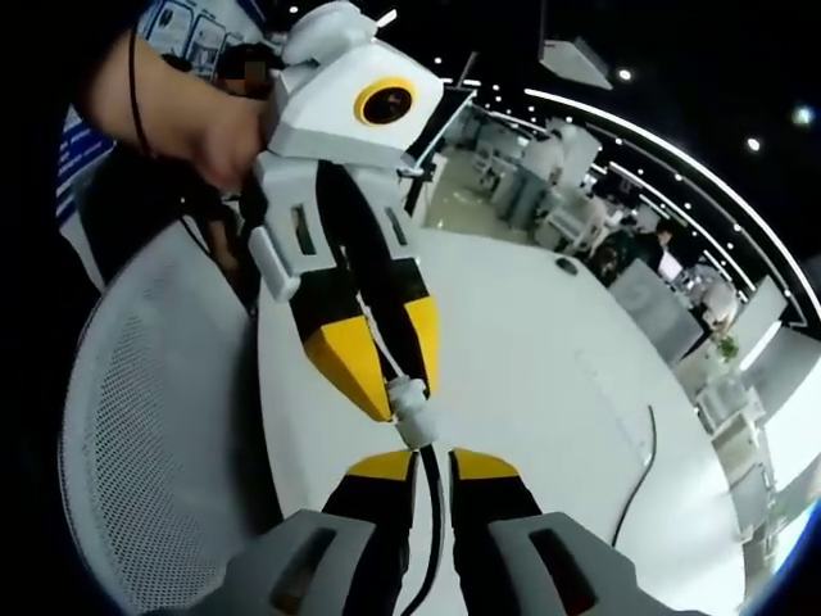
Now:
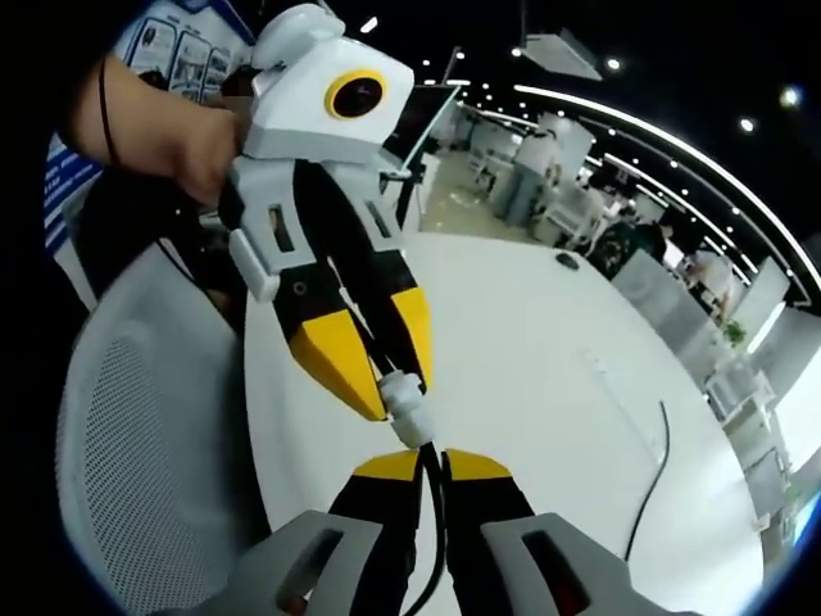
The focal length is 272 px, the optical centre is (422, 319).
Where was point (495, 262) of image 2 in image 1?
[498, 263]
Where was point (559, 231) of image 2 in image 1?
[560, 236]
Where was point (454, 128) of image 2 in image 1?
[462, 127]
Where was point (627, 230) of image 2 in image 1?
[627, 238]
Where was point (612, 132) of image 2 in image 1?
[619, 142]
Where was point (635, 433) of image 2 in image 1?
[624, 435]
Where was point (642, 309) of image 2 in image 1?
[638, 321]
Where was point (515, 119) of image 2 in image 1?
[522, 122]
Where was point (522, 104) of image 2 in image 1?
[531, 108]
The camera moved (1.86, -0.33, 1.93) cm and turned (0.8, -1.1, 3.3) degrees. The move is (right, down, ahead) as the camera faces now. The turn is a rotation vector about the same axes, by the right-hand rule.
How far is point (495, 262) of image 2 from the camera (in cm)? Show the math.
Match in image 1: (498, 263)
Lens distortion: small
Corrected for the turn = (498, 263) rotated by (-0.8, 1.1, -3.3) degrees = (500, 262)
Shift in x = 500 - 495 = 5 px, too small to triangulate
Depth by eye ~ 66.9 cm
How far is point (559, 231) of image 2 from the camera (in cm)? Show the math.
Match in image 1: (560, 236)
Lens distortion: too large to triangulate
Depth by eye ~ 268.1 cm
